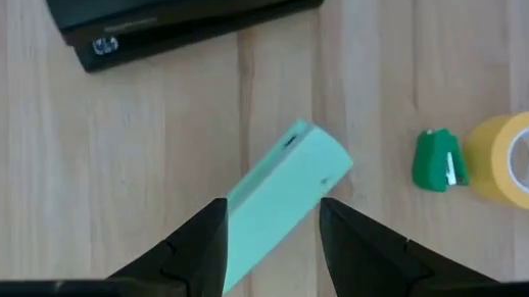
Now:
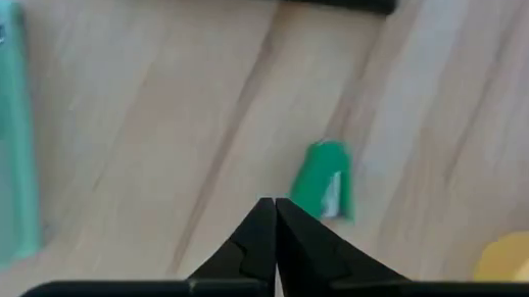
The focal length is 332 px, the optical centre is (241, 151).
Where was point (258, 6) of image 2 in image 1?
[223, 41]
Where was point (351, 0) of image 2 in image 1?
[289, 8]
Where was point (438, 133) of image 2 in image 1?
[394, 75]
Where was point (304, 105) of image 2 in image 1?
[288, 99]
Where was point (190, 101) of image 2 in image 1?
[205, 133]
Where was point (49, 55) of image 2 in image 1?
[88, 146]
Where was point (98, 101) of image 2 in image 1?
[139, 163]
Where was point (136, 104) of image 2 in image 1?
[167, 153]
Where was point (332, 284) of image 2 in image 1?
on the gripper
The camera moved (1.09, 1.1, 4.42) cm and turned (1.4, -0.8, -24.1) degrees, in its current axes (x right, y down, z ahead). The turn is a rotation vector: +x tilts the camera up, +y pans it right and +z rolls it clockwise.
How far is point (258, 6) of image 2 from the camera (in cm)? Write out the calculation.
In image 1: (223, 41)
Lens distortion: small
Corrected for the turn = (223, 41) rotated by (-1.4, 0.8, 24.1) degrees = (272, 53)
Disparity in y = 53 − 6 = 47 px
Pixels from centre = 53 − 151 = -98 px
Depth = (focal length × move down − pixels from centre × move ahead) ÷ disparity = (332 × 1.1 − (-98) × 4.42) ÷ 47 = (365.2 − (-433.16)) ÷ 47 = 798.36 ÷ 47 = 17.0 cm
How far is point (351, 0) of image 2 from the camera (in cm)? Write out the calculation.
In image 1: (289, 8)
Lens distortion: small
Corrected for the turn = (289, 8) rotated by (-1.4, 0.8, 24.1) degrees = (345, 50)
Disparity in y = 50 − 0 = 50 px
Pixels from centre = 50 − 151 = -101 px
Depth = (focal length × move down − pixels from centre × move ahead) ÷ disparity = (332 × 1.1 − (-101) × 4.42) ÷ 50 = (365.2 − (-446.42)) ÷ 50 = 811.62 ÷ 50 = 16.2 cm
